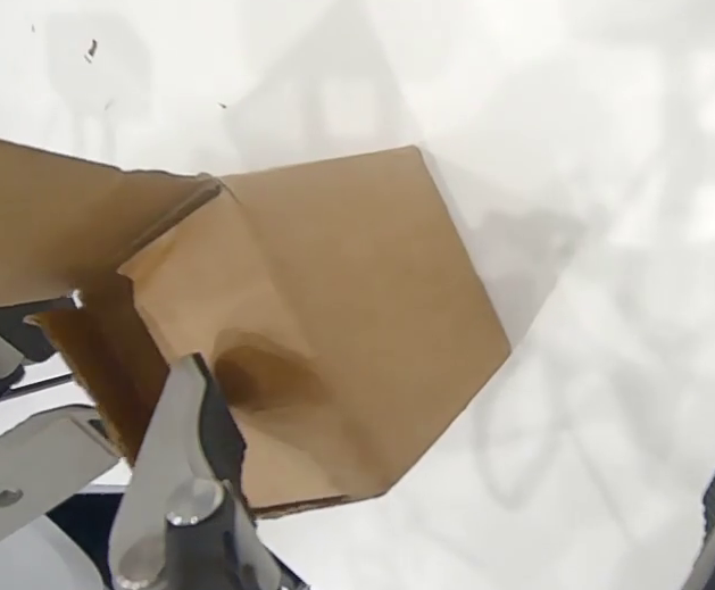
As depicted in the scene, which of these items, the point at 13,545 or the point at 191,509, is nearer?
the point at 191,509

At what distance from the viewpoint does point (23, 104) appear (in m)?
0.30

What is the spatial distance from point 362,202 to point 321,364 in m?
0.05

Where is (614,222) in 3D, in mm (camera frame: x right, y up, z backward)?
(73, 21, -145)

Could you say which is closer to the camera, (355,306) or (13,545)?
(355,306)

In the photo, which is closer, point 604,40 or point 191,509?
point 191,509

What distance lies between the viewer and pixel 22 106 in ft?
0.98

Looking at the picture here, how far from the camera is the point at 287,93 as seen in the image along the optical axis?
0.648ft

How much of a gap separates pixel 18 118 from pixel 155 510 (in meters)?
0.28

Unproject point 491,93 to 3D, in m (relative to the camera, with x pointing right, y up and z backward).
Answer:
(0.040, 0.058, -0.154)

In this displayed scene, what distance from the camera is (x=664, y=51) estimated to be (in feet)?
0.41

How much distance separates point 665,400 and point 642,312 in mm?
30

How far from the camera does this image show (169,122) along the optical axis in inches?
9.39

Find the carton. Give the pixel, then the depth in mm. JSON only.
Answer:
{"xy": [337, 315], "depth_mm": 131}

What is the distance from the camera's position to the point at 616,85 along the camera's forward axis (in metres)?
0.13

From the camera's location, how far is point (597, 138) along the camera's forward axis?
0.14 m

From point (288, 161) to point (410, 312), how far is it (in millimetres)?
89

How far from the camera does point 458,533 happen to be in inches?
8.98
